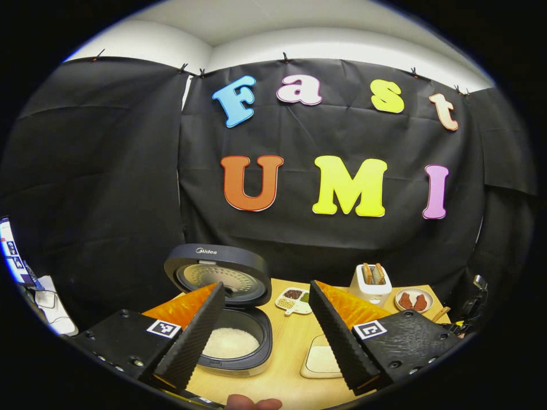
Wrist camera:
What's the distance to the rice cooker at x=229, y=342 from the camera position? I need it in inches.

13.0

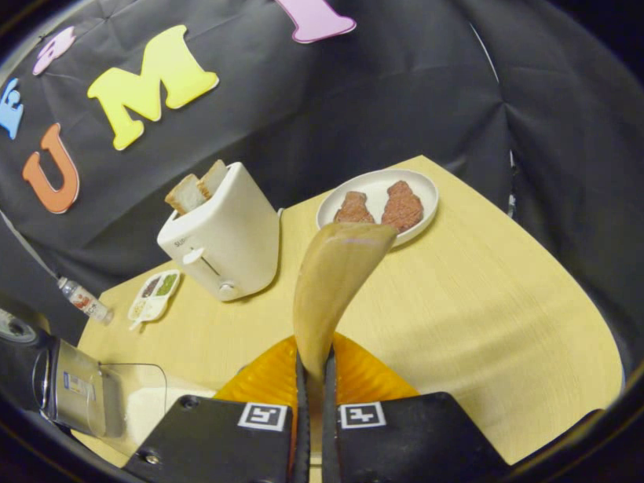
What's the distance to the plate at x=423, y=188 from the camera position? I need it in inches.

14.7

